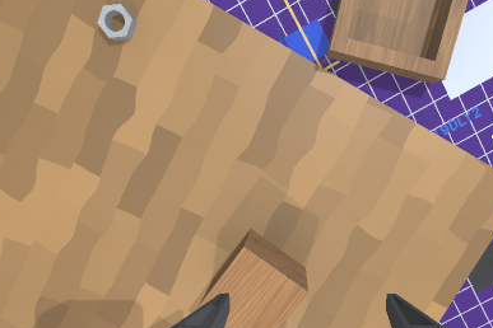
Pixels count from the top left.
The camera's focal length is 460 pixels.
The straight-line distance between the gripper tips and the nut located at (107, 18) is 19.3 centimetres.
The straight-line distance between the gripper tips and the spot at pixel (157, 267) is 15.2 centimetres.
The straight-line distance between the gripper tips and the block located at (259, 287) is 8.6 centimetres.
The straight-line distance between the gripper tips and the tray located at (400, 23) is 17.5 centimetres.
